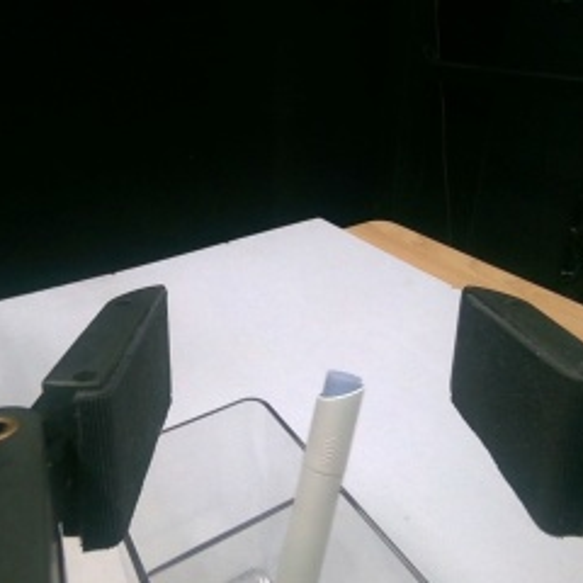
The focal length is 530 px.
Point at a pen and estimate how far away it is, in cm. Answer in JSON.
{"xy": [321, 470], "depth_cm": 15.4}
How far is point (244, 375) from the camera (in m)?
0.368
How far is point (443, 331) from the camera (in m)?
0.415
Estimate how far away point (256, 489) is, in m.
0.195
